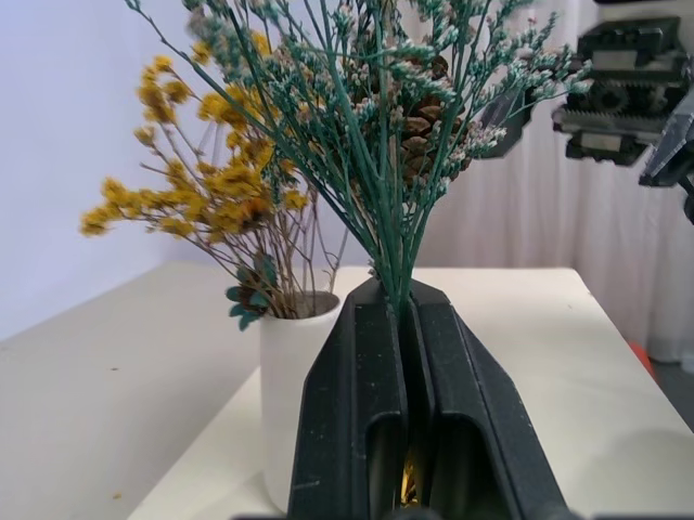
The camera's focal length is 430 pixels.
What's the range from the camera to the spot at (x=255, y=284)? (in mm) about 253 millimeters
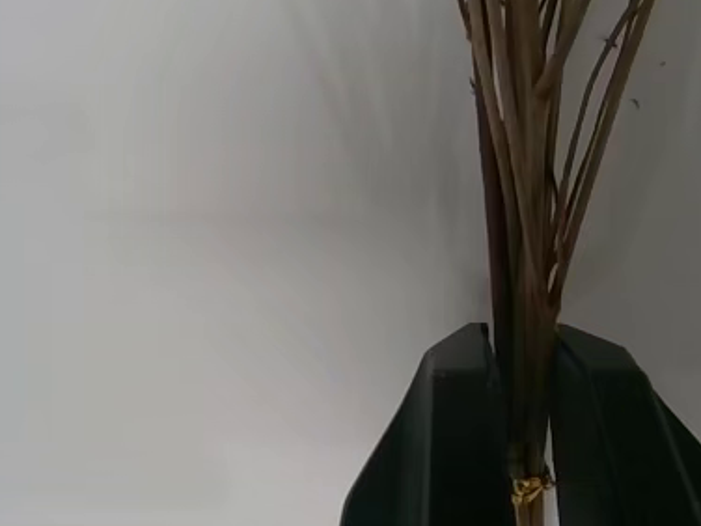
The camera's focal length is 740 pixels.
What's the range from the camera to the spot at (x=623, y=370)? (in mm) about 78 millimeters
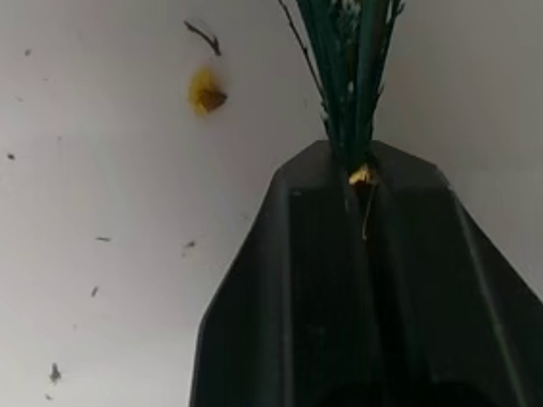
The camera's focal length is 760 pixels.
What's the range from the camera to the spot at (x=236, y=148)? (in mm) about 114 millimeters
